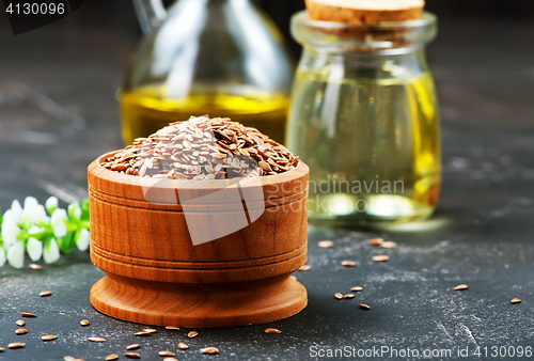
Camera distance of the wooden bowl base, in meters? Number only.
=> 0.35
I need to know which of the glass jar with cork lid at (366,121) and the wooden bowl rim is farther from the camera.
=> glass jar with cork lid
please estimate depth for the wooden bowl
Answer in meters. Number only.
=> 0.34
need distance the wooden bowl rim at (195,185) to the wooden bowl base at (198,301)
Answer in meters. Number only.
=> 0.04
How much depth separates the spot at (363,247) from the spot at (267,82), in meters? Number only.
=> 0.08
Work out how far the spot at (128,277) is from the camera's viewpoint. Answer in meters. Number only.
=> 0.35
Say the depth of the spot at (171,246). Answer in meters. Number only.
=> 0.34
